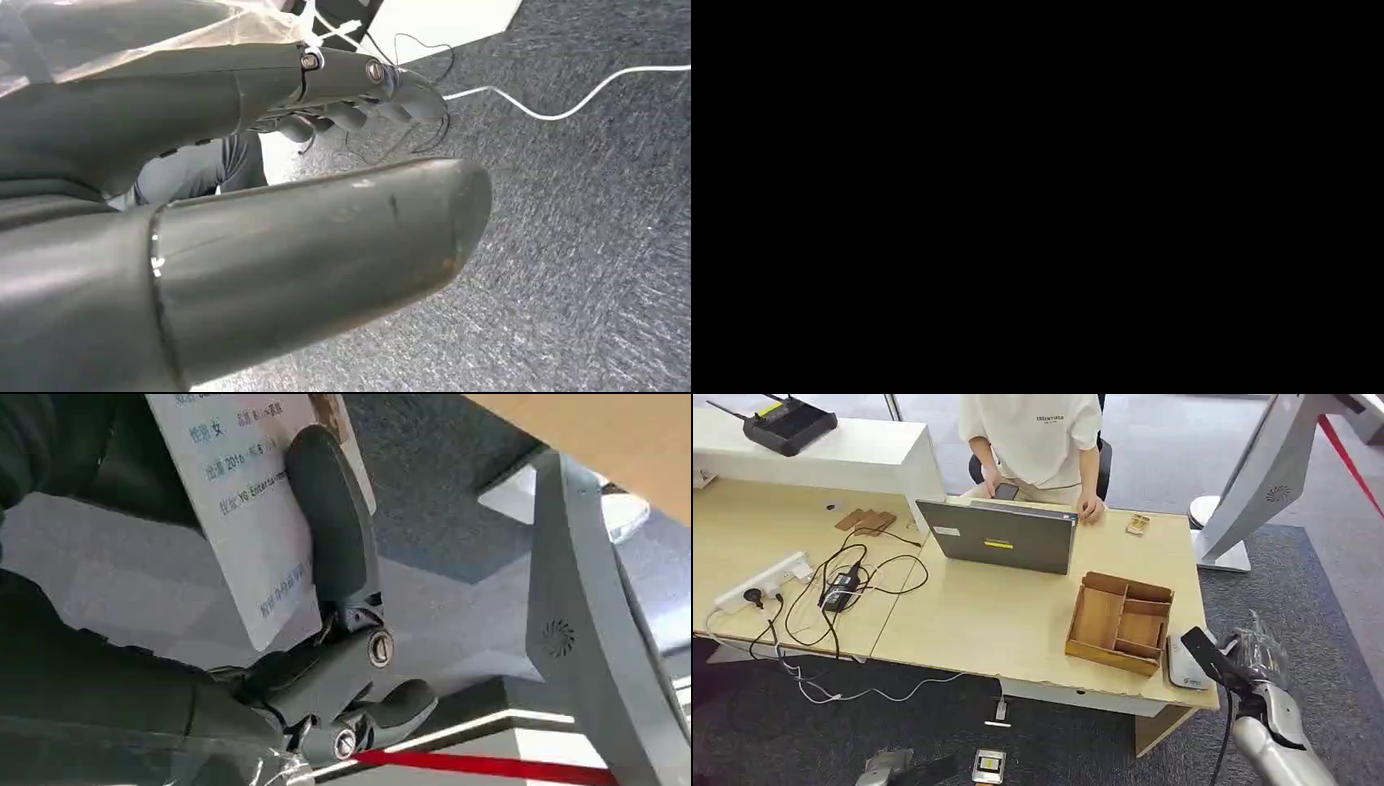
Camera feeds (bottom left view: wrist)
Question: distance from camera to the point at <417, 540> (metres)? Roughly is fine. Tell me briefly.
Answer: The range from the camera to the point at <417, 540> is 1.71 m.

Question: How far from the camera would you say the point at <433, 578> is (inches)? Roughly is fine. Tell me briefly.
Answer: In this image, the depth of the point at <433, 578> is roughly 77 in.

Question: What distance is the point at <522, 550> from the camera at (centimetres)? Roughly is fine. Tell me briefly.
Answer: The depth of the point at <522, 550> is 182 cm.

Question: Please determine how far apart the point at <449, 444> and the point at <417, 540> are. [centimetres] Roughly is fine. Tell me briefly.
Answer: The estimated distance from the point at <417, 540> to the point at <449, 444> is 46 cm.

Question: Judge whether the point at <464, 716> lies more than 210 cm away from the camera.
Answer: Yes

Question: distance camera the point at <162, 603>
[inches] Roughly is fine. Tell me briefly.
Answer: The distance between the lens and the point at <162, 603> is 74 in.

